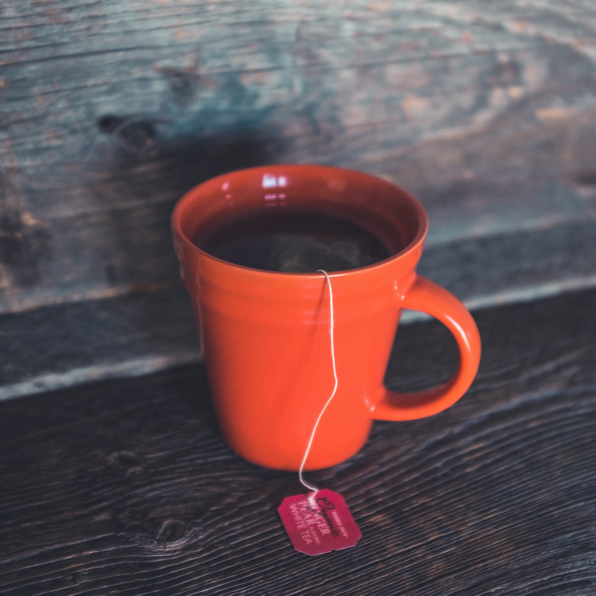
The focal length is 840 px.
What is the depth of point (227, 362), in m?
0.305
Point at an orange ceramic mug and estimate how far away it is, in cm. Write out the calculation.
Position in the image: (297, 318)
Edge pixels: (278, 165), (344, 457)
Size in the image = √((344 - 278)² + (457 - 165)²) = 299 px
Physical size ≈ 10.7 cm
Depth = focal length · physical size / size in the image = 840 · 10.7 / 299 = 30.1 cm
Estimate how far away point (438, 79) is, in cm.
37.5
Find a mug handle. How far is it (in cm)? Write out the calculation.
Position in the image: (467, 349)
Edge pixels: (418, 417), (452, 295)
Size in the image = √((452 - 418)² + (417 - 295)²) = 127 px
Physical size ≈ 4.4 cm
Depth = focal length · physical size / size in the image = 840 · 4.4 / 127 = 29.1 cm
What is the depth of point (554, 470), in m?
0.324
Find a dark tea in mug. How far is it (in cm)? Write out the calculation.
Position in the image: (294, 242)
Edge pixels: (196, 239), (391, 251)
Size in the image = √((391 - 196)² + (251 - 239)²) = 195 px
Physical size ≈ 7.3 cm
Depth = focal length · physical size / size in the image = 840 · 7.3 / 195 = 31.4 cm
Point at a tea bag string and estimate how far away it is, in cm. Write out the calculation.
Position in the image: (330, 395)
Edge pixels: (309, 498), (326, 272)
Size in the image = √((326 - 309)² + (498 - 272)²) = 227 px
Physical size ≈ 7.8 cm
Depth = focal length · physical size / size in the image = 840 · 7.8 / 227 = 28.9 cm
